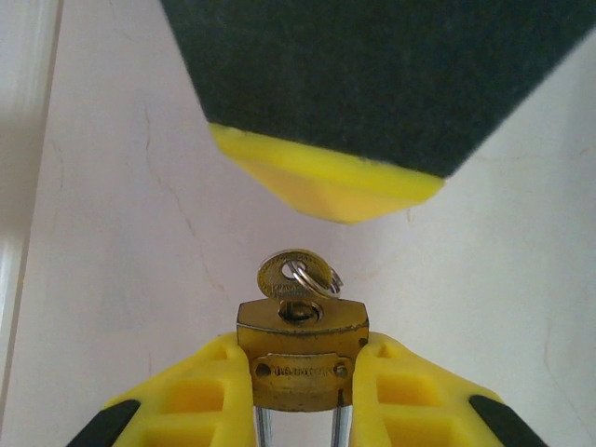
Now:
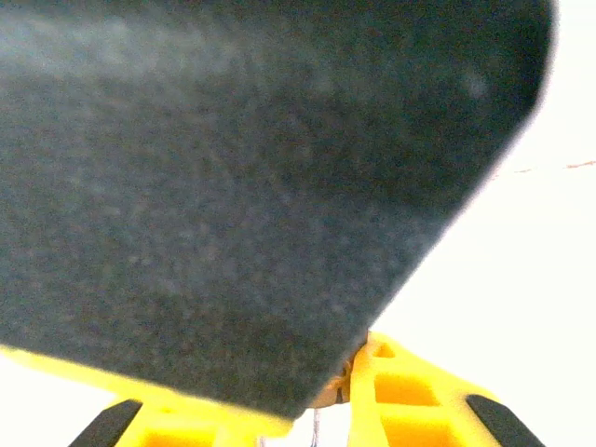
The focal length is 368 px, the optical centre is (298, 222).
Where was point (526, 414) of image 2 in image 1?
out of view
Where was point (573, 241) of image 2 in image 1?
out of view
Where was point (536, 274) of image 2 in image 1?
out of view
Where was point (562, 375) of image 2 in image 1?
out of view
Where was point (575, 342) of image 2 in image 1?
out of view
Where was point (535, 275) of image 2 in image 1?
out of view
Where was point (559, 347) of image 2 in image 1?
out of view
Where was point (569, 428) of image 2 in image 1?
out of view
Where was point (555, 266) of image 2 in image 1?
out of view
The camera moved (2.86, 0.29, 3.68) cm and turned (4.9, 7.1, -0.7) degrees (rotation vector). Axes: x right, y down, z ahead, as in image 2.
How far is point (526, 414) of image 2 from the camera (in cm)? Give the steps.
Same point in image 1: out of view, so can't triangulate
Depth ~ 12.5 cm
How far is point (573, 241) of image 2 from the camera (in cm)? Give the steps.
Same point in image 1: out of view, so can't triangulate
Depth ~ 12.6 cm
